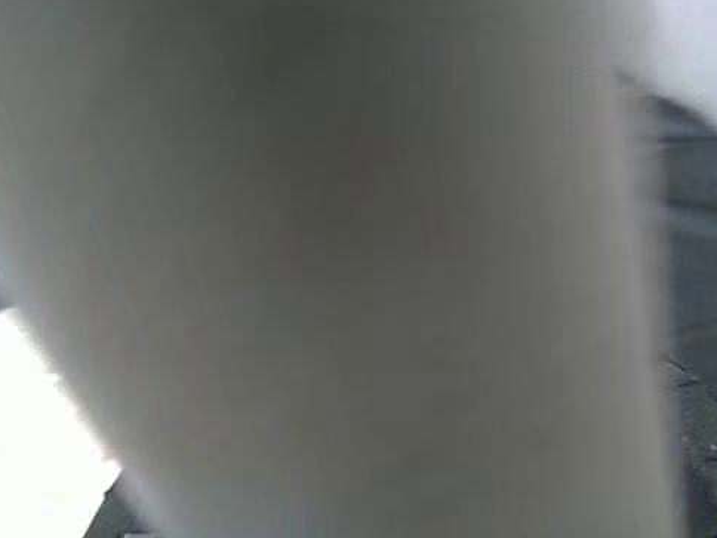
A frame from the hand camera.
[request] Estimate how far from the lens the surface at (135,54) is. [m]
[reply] Looks like 0.038 m.
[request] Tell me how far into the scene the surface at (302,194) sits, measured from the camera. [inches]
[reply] 1.6 in, roughly.
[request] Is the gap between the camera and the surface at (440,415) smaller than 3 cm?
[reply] no
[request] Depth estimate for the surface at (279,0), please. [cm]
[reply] The camera is 3.8 cm from the surface at (279,0).
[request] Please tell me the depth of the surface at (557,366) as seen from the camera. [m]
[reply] Roughly 0.044 m.
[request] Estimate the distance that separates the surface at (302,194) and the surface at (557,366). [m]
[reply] That's roughly 0.023 m.
